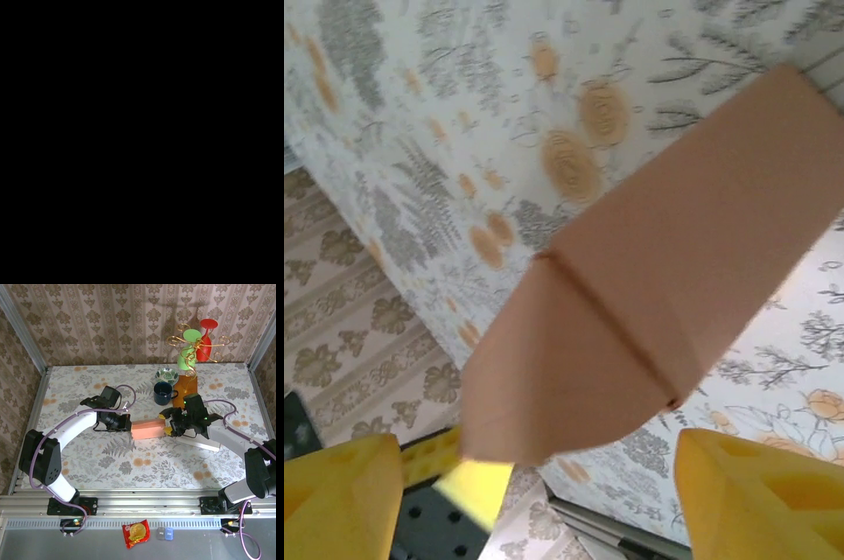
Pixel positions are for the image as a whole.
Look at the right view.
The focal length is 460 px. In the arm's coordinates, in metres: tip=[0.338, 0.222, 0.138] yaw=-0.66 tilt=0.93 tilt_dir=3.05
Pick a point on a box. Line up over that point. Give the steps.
Box: at (670, 281)
Going straight down, the gripper lands at: (825, 185)
Error right in the picture ≈ -0.002 m
Error up in the picture ≈ 0.024 m (measured parallel to the ground, though from here the point appears below the landing spot)
Picture right, in the arm's axes = (cos(yaw), sin(yaw)) = (cos(-0.66), sin(-0.66)) = (0.790, -0.613)
Picture up, in the arm's axes = (-sin(yaw), cos(yaw)) = (0.613, 0.790)
Move = error right × picture right + error up × picture up = -0.002 × (0.790, -0.613) + 0.024 × (0.613, 0.790) = (0.013, 0.020) m
New position = tip + move = (0.338, 0.222) + (0.013, 0.020) = (0.351, 0.242) m
Length of the move = √(0.013² + 0.020²) = 0.024 m
Lined up to begin with (within 0.02 m)? 0.024 ≥ 0.02, so no
